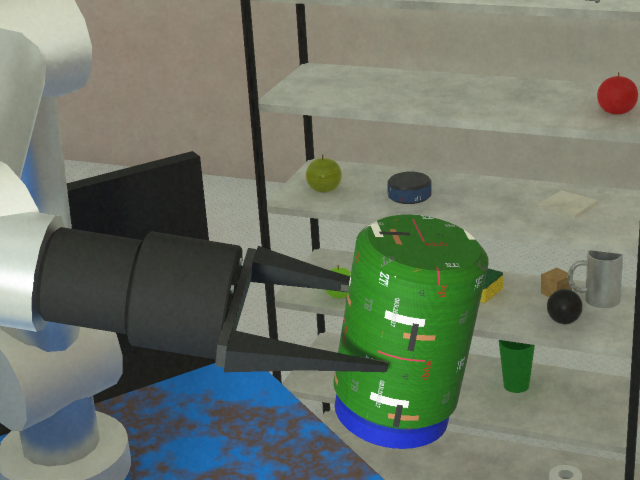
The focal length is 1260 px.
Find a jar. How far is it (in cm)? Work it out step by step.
Pixel: (408, 328)
Edge pixels: (383, 446), (429, 217)
Size in the image = √((429 - 383)² + (446 - 217)²) = 234 px
Physical size ≈ 14.2 cm
Distance from the camera = focal length × physical size / size in the image = 1260 × 14.2 / 234 = 76.5 cm
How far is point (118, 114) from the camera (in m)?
4.301
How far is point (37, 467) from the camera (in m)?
1.165
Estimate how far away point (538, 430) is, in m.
2.444
